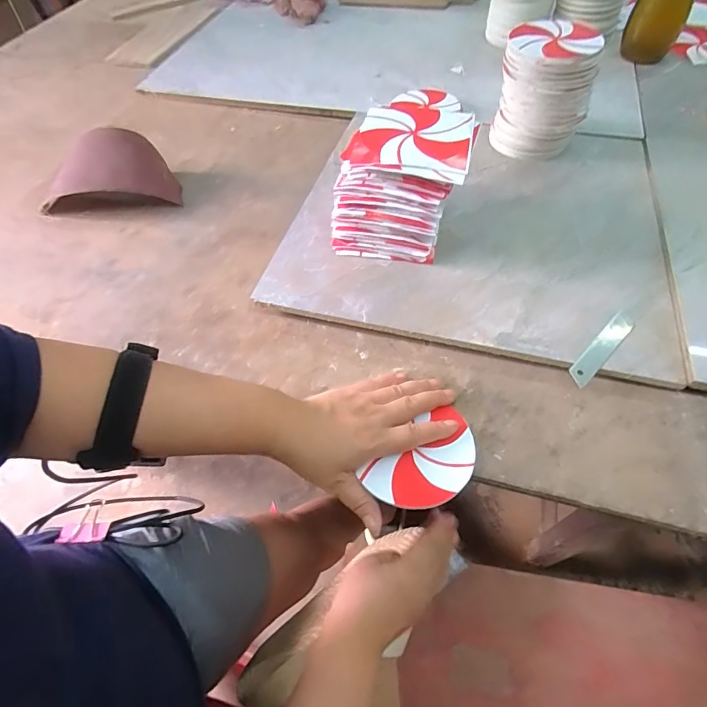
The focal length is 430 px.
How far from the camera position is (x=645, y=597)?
477 mm

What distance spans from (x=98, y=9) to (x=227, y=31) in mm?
374

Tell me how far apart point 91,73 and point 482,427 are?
0.938m

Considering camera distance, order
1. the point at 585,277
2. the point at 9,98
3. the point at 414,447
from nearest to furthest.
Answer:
1. the point at 414,447
2. the point at 585,277
3. the point at 9,98

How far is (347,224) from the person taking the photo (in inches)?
17.46

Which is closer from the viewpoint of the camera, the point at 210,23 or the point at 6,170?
the point at 6,170

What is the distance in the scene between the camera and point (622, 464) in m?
0.337

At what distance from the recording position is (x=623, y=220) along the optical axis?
0.481 m

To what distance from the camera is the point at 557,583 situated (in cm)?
49.1

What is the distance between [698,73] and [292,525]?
0.911 metres

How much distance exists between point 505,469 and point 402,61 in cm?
70.7

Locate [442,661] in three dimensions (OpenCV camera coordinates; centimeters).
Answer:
(9.5, 32.9, 46.3)

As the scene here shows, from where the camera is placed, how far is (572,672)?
17.55 inches

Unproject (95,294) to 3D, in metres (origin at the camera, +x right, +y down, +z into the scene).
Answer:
(-0.286, -0.066, 0.480)

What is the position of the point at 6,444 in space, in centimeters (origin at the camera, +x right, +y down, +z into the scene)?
(-20.1, 5.3, 25.1)

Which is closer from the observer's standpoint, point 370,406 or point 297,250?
point 370,406

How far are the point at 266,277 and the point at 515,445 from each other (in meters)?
0.290

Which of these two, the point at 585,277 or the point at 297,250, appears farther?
the point at 297,250

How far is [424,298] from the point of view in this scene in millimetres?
430

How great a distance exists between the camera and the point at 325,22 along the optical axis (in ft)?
2.751

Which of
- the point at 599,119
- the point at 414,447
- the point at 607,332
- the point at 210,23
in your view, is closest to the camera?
the point at 414,447

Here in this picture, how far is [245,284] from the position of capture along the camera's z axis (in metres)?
0.467

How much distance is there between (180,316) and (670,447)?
1.504 ft
